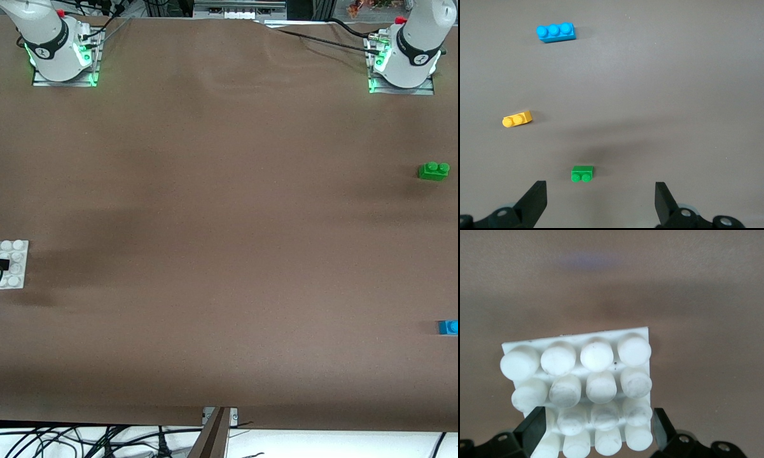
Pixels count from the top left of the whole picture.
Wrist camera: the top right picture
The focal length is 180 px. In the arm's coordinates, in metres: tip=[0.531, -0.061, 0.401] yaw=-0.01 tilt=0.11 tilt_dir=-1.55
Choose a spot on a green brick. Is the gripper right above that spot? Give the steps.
Green brick: at (582, 174)
Going straight down, the gripper lands at: (609, 109)
Gap right in the image: about -0.085 m
Gap up in the image: about -0.189 m
Image right, in the arm's axes = (cos(yaw), sin(yaw)) = (cos(-0.01), sin(-0.01)) = (1.000, -0.010)
Image up, in the arm's axes = (-sin(yaw), cos(yaw)) = (0.010, 1.000)
Move = gap right * image right + gap up * image up = -0.085 * (1.000, -0.010) + (-0.189) * (0.010, 1.000) = (-0.087, -0.188) m
Goal = tip + move = (0.531, -0.061) + (-0.087, -0.188) = (0.444, -0.249) m
Length of the move = sqrt((-0.087)^2 + (-0.188)^2) = 0.207 m
Lined up (within 0.02 m)? 0.207 >= 0.02, so no
